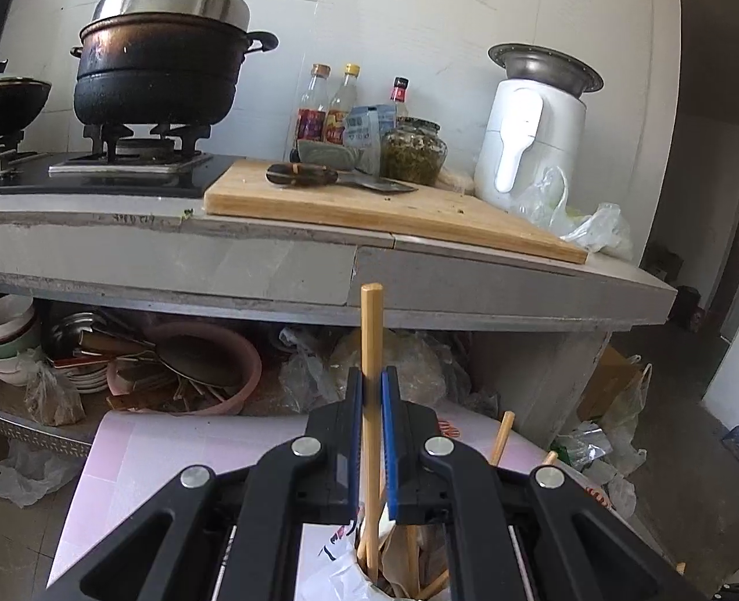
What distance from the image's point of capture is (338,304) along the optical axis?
12.67 inches

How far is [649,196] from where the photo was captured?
42.85 inches

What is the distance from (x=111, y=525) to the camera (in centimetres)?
25.1

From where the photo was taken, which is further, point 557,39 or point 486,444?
point 557,39

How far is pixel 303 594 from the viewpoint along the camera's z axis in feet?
0.596

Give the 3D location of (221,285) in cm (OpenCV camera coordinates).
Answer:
(-12.6, -1.2, 28.8)

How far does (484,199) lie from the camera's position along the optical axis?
70.9 centimetres

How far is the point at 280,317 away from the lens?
0.325 m

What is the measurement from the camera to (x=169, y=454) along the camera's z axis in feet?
1.198

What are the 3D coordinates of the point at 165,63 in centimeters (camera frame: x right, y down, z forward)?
(-25.6, -29.3, 31.8)

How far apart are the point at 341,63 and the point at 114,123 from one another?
0.547 meters

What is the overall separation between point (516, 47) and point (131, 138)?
759mm

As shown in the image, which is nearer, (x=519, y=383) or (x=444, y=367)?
(x=519, y=383)

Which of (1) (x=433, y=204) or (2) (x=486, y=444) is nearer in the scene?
(1) (x=433, y=204)

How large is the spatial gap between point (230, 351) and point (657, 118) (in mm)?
1649

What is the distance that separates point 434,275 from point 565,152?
0.536 metres

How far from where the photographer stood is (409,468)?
0.253ft
